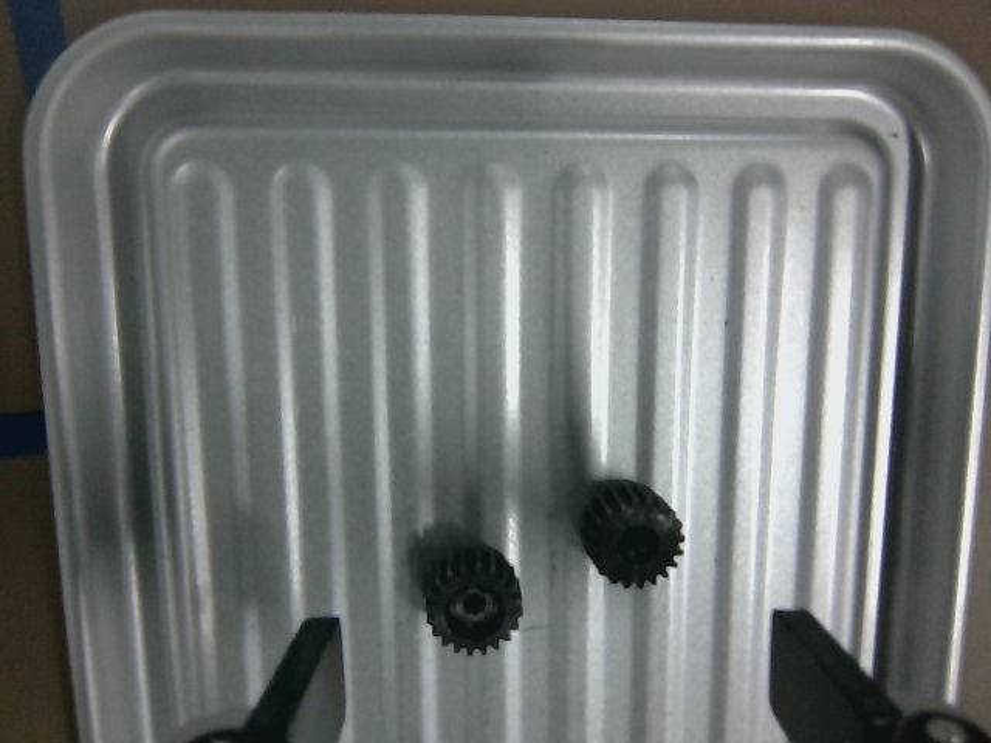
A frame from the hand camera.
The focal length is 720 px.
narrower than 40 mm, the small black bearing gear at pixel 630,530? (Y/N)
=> Y.
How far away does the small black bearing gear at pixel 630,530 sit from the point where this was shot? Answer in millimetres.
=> 158
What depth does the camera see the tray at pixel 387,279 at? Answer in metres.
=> 0.156
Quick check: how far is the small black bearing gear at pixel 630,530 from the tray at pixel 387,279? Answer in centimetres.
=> 7.6
